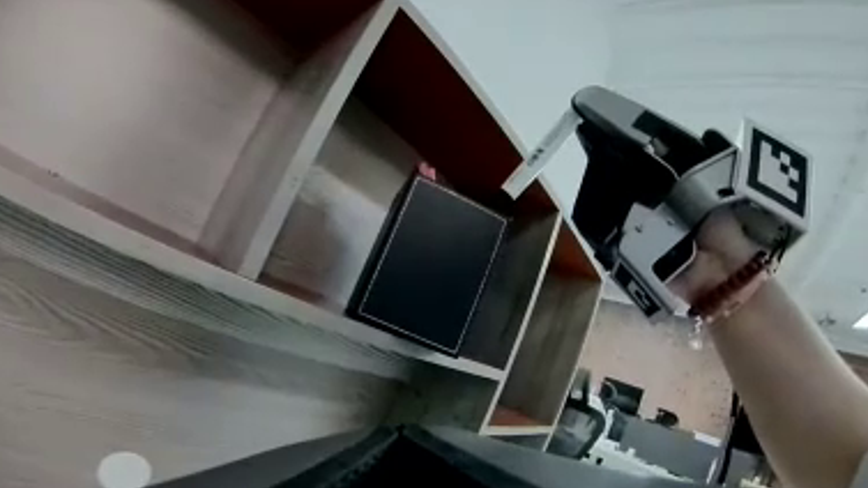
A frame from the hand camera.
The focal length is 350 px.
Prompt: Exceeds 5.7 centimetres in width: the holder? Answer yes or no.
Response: Yes.

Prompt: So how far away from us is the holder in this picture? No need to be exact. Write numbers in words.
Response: Twenty-five centimetres.

